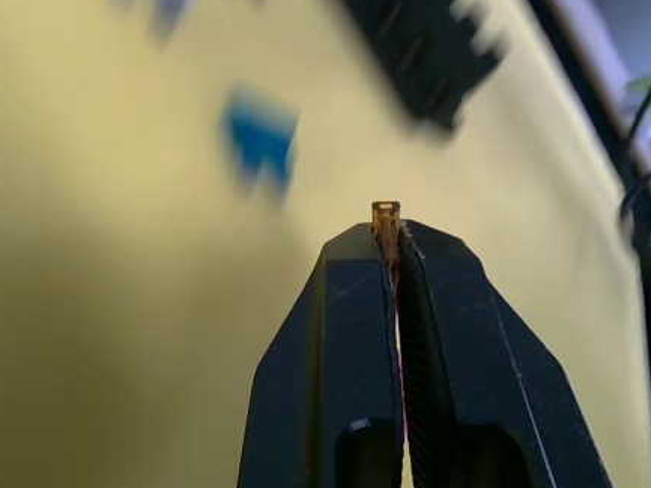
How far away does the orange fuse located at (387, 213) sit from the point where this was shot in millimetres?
103
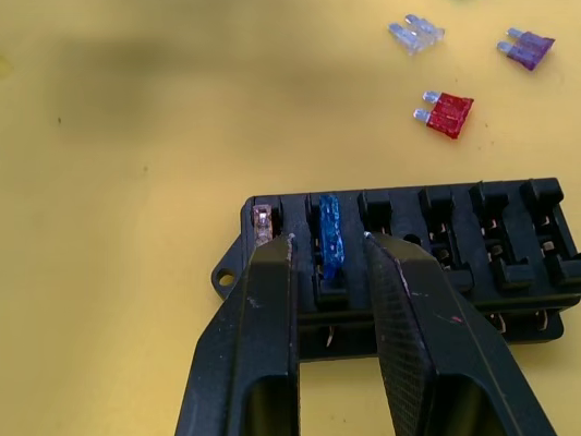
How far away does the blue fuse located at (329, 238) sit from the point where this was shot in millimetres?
114
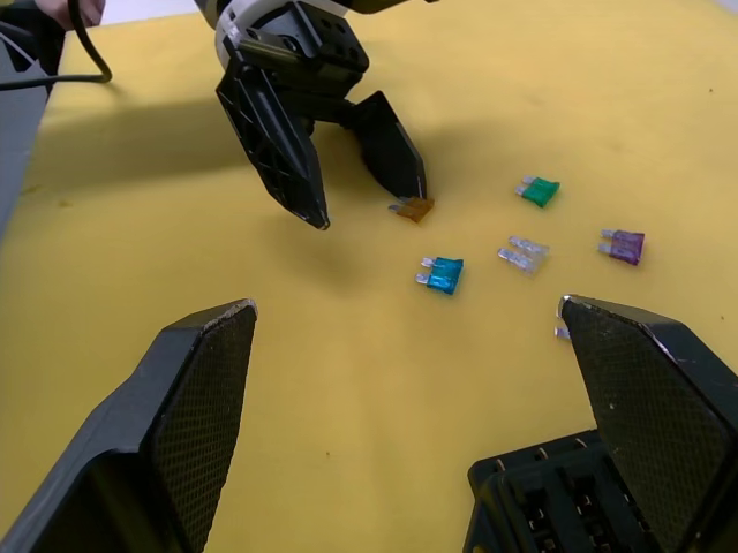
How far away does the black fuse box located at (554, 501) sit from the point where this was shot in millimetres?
122
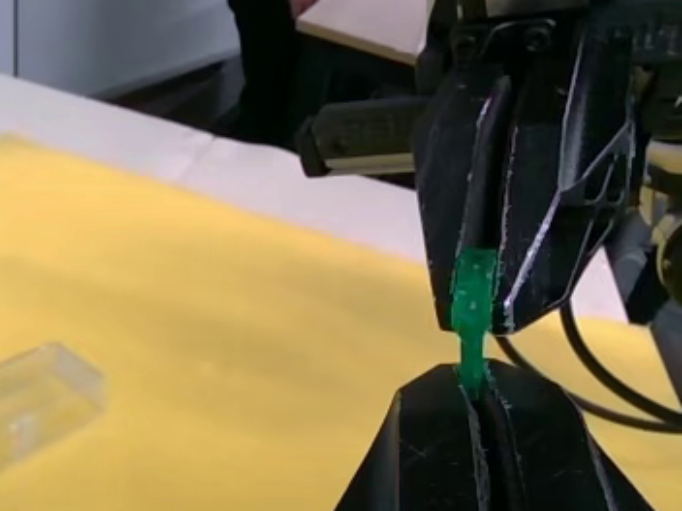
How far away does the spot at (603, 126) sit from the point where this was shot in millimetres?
121
